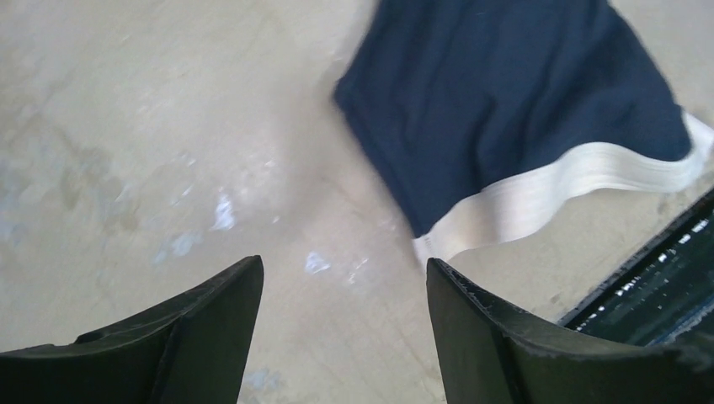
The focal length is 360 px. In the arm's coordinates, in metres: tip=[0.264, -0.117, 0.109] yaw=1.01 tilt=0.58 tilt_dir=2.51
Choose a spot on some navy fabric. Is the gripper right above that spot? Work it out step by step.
Navy fabric: at (487, 83)
Spot straight below the gripper: (343, 202)
Offset right in the image ≈ 0.090 m
Offset up in the image ≈ 0.077 m
Image right, in the arm's axes = (cos(yaw), sin(yaw)) = (cos(1.01), sin(1.01)) = (0.532, 0.847)
Image up, in the arm's axes = (-sin(yaw), cos(yaw)) = (-0.847, 0.532)
Move = offset right · image right + offset up · image up = 0.090 · (0.532, 0.847) + 0.077 · (-0.847, 0.532) = (-0.017, 0.117) m
Target = tip + move = (0.264, -0.117) + (-0.017, 0.117) = (0.247, 0.000) m
Distance to move = √((-0.017)² + 0.117²) = 0.118 m
Lined up (within 0.02 m)? 0.118 ≥ 0.02, so no
